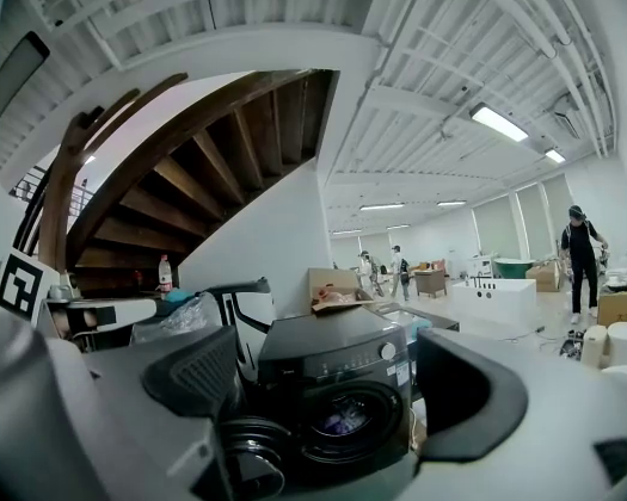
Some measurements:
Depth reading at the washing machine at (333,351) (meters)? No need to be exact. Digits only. 0.6
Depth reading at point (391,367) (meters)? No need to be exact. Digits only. 0.6
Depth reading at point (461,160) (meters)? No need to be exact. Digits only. 2.5
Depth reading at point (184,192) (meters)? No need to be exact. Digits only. 1.1
